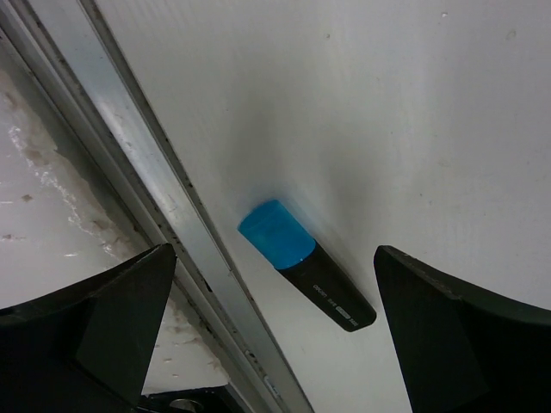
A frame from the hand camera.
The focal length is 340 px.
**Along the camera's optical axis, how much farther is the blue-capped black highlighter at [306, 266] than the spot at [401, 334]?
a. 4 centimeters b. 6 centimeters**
b.

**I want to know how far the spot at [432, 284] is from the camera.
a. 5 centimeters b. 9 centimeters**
b.

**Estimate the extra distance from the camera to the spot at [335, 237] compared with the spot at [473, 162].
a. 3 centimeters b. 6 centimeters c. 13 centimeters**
a.

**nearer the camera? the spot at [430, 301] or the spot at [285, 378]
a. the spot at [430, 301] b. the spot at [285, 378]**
a.

